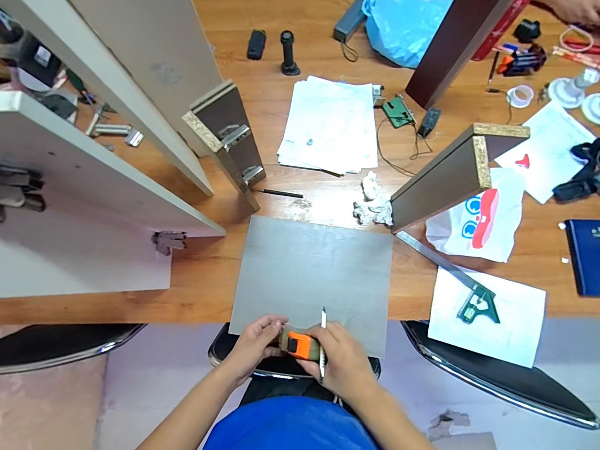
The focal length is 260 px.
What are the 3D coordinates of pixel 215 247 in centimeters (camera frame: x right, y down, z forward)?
(-24.3, 6.4, 74.9)

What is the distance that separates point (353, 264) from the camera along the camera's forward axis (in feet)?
2.351

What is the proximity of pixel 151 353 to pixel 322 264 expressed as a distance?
46.04 inches

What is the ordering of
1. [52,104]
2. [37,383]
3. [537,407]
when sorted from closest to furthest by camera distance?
1. [537,407]
2. [52,104]
3. [37,383]

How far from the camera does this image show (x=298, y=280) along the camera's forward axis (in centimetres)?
71.4

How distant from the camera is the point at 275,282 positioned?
2.337 ft

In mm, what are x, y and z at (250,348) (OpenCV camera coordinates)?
(-87, 218, 459)

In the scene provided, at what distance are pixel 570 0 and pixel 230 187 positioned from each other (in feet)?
4.132

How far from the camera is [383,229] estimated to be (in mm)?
765

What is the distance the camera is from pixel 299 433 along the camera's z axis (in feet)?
1.087

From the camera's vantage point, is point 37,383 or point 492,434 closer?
point 37,383

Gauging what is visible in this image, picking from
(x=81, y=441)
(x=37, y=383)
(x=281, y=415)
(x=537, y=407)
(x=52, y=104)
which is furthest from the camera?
(x=81, y=441)

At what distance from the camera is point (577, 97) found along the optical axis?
0.800 m

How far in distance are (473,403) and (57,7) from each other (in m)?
1.849

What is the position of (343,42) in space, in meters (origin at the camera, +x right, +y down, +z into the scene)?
(0.147, -0.620, 0.885)

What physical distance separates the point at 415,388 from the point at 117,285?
1.344 meters

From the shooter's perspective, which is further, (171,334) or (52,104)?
(171,334)

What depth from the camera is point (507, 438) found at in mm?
1226

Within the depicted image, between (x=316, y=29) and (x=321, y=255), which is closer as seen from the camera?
(x=321, y=255)

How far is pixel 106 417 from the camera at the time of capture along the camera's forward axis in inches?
49.09

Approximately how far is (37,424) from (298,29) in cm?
176.8

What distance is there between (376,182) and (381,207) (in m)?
0.078

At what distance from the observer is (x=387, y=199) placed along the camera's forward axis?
0.763 m
